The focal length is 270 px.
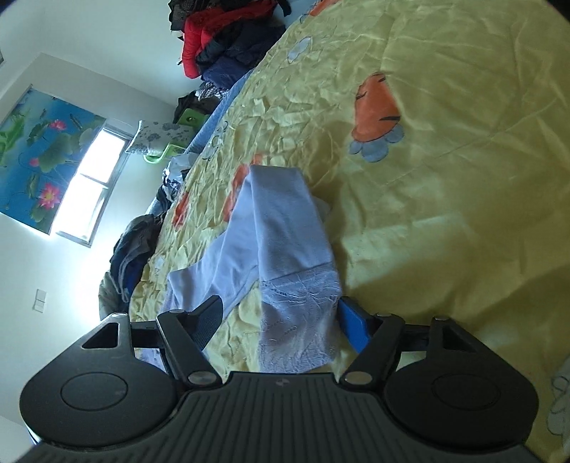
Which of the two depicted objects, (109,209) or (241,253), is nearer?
(241,253)

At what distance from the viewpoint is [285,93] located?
0.325m

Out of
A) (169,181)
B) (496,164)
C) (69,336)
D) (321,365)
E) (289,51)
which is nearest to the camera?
(496,164)

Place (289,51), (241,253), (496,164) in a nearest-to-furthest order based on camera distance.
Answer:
(496,164) → (241,253) → (289,51)

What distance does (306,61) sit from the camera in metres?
0.311

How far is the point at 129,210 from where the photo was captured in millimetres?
2035

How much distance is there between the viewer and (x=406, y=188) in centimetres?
13.3

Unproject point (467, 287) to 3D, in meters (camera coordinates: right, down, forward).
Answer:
(0.078, 0.020, 0.090)

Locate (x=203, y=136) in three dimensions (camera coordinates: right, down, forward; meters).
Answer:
(-0.232, -0.307, 0.730)

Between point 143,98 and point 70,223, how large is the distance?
1483mm

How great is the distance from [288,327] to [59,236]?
7.653ft

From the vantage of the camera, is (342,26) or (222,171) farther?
(222,171)

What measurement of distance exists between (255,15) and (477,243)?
5.068 ft

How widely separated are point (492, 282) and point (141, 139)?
2320 mm

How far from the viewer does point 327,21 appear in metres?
0.313

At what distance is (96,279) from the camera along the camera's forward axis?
68.88 inches

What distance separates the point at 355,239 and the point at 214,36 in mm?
1411

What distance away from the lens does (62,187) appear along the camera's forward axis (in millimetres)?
1651

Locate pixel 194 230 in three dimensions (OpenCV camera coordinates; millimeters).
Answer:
(-148, -15, 438)

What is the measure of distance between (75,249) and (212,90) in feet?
5.323

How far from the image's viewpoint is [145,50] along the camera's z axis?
68.13 inches

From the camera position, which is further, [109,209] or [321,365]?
[109,209]

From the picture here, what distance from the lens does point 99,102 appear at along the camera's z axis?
1929 millimetres
